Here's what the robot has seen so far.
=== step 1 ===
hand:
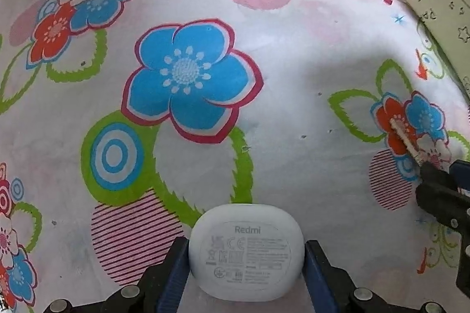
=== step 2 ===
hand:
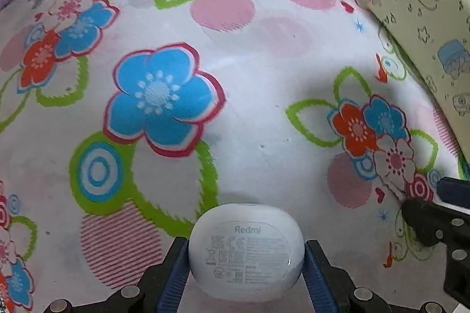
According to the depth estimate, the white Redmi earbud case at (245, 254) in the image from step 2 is 4.1 inches from the camera.
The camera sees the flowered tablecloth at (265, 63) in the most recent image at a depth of 6.8 inches.
